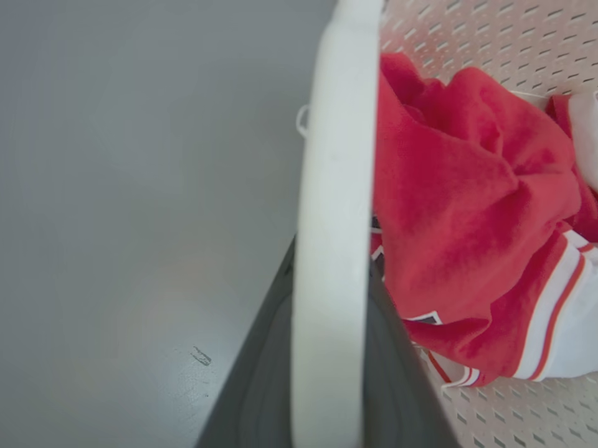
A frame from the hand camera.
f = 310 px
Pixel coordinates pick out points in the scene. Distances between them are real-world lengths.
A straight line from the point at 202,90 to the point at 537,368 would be twenty-six centimetres long.
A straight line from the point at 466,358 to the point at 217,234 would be seventeen centimetres long.
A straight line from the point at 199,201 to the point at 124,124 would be seven centimetres long.
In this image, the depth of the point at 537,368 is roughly fifteen centimetres.
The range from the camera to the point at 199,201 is twenty-two centimetres.
